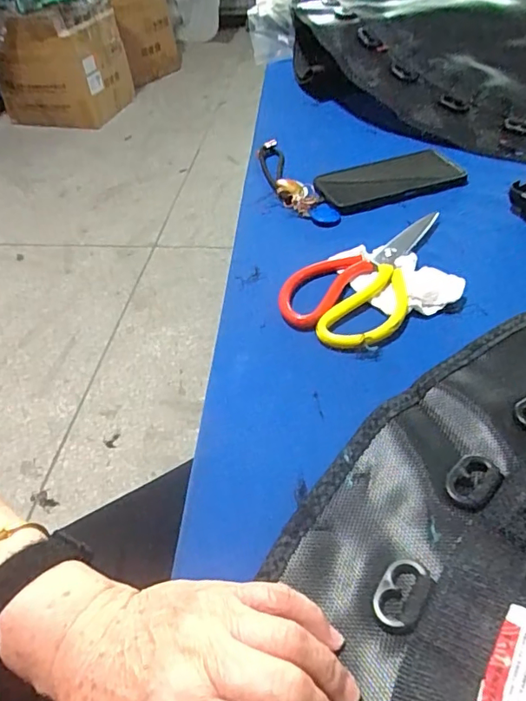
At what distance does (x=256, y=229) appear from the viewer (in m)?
0.556

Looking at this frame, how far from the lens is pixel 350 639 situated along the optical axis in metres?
0.273

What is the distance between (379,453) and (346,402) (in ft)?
0.161

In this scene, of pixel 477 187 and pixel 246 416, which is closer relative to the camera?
pixel 246 416

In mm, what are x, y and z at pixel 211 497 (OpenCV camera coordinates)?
(-34, 98, 341)

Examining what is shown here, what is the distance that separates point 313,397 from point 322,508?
3.48 inches

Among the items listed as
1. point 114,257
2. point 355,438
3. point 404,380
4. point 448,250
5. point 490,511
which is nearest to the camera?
point 490,511

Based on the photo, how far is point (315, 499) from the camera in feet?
1.083

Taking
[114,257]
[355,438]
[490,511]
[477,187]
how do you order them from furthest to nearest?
[114,257]
[477,187]
[355,438]
[490,511]

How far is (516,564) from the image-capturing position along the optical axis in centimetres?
29.1

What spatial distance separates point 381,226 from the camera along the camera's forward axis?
53.6 centimetres

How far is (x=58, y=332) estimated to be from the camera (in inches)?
61.17

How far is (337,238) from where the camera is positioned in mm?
526

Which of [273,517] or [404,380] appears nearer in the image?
[273,517]

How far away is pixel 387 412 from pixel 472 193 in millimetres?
337

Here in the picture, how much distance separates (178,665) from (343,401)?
8.31 inches

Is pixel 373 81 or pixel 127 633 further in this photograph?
pixel 373 81

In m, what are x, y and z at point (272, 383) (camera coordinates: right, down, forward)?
(0.007, 0.025, 0.402)

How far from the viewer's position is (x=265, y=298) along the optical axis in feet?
1.547

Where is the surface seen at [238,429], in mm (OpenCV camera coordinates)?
(-18, 58, 379)

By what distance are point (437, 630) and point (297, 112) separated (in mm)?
772

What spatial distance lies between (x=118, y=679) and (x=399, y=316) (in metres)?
0.326

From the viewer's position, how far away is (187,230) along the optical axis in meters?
2.037
